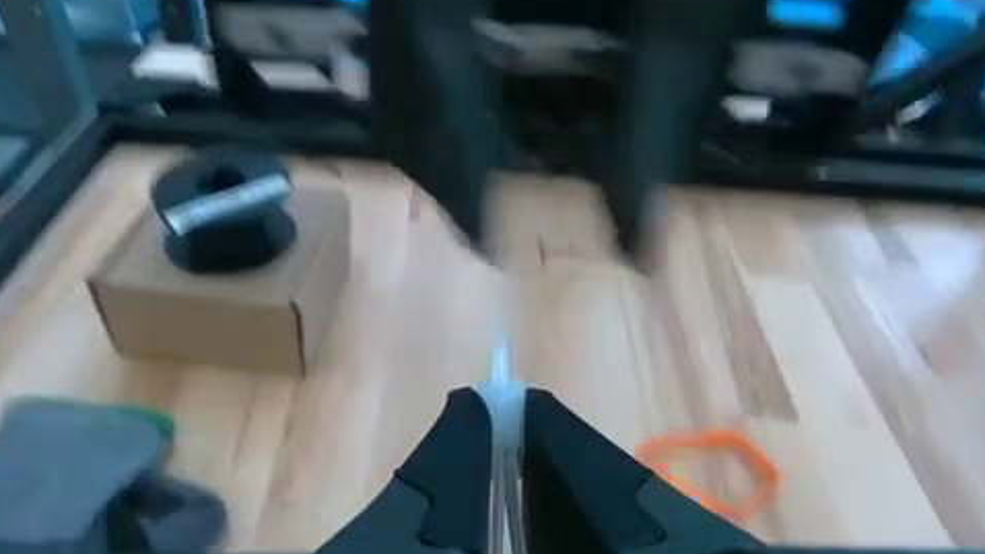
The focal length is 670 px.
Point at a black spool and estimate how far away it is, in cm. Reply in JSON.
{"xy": [242, 235], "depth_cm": 32.4}
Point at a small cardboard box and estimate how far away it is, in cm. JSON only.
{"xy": [242, 320], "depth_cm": 32.5}
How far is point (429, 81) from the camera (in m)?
0.140
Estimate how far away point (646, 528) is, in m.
0.063
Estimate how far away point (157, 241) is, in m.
0.342
